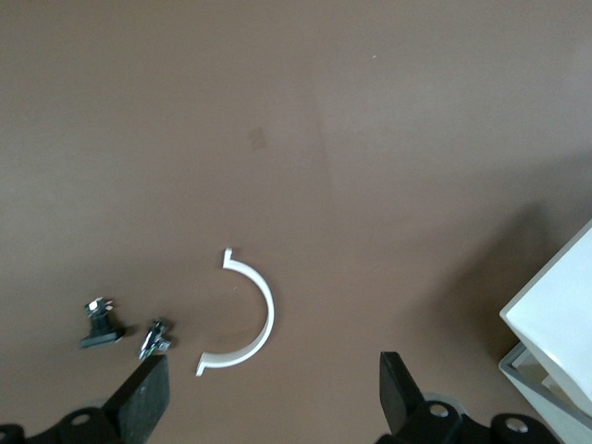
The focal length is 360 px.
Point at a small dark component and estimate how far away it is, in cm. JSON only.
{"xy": [104, 333], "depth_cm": 50.6}
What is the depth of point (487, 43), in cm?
55.4
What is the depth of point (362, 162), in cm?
54.8
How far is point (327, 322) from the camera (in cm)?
57.2
